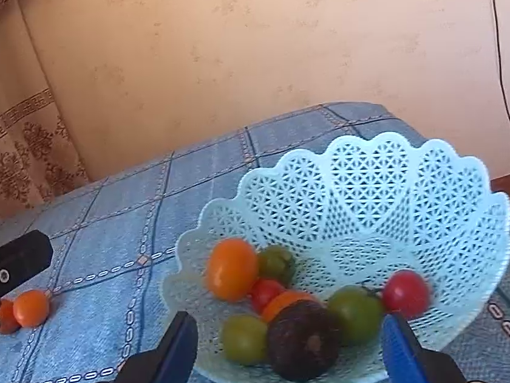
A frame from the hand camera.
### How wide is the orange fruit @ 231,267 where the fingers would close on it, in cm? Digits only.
3.4

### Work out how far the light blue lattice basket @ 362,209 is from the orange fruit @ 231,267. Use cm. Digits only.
11.8

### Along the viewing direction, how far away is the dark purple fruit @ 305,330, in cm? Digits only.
17.4

